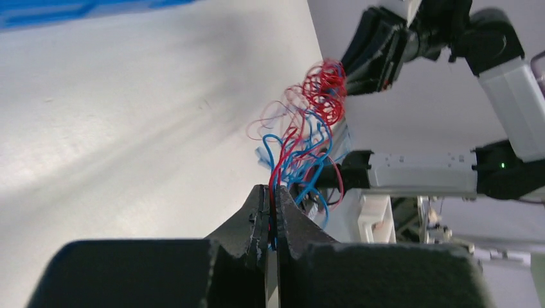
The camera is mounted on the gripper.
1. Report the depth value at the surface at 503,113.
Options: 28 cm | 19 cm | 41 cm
41 cm
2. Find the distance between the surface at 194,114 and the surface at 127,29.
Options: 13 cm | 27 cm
13 cm
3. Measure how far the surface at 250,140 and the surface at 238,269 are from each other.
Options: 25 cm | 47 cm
47 cm
